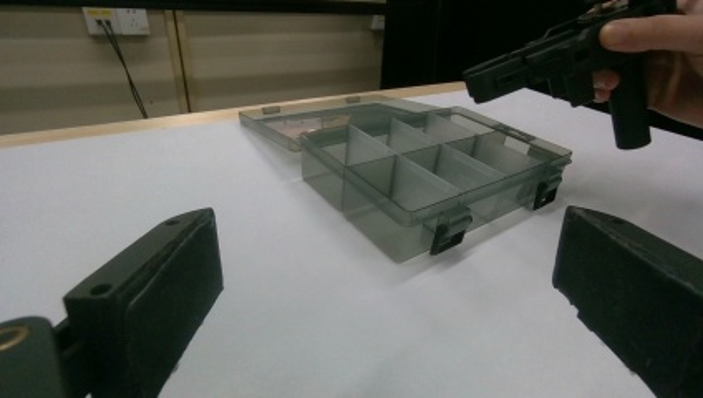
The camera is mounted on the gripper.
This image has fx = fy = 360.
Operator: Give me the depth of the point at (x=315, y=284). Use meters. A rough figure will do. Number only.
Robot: 0.21
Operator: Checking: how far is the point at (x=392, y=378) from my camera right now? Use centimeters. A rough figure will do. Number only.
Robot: 16
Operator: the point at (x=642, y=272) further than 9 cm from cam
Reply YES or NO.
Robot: NO
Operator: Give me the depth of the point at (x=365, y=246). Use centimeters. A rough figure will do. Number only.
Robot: 24
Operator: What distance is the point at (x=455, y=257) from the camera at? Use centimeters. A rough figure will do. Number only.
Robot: 24
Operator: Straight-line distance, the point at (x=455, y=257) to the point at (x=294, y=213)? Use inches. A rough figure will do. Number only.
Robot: 5
